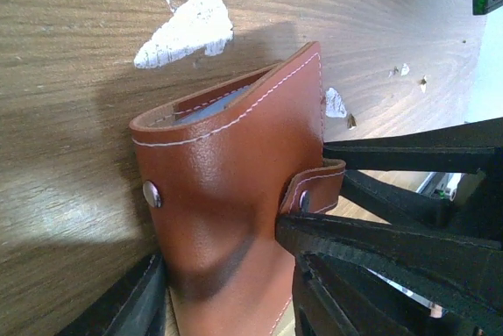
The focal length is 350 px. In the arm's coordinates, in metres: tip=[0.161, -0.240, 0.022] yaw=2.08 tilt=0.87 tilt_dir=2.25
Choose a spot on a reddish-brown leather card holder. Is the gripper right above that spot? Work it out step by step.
Reddish-brown leather card holder: pixel (230, 158)
Going straight down, the gripper lands at: (227, 273)
Gap right in the image ≈ -0.001 m
Gap up in the image ≈ 0.035 m
Image right, in the arm's axes = (cos(yaw), sin(yaw)) = (cos(2.08), sin(2.08)) = (-0.487, 0.873)
Image up, in the arm's axes = (-sin(yaw), cos(yaw)) = (-0.873, -0.487)
Move = gap right × image right + gap up × image up = -0.001 × (-0.487, 0.873) + 0.035 × (-0.873, -0.487) = (-0.030, -0.018) m
Target = tip + move = (0.161, -0.240) + (-0.030, -0.018) = (0.131, -0.258) m
Length of the move = √((-0.030)² + (-0.018)²) = 0.035 m
Lined up (within 0.02 m)? 0.035 ≥ 0.02, so no
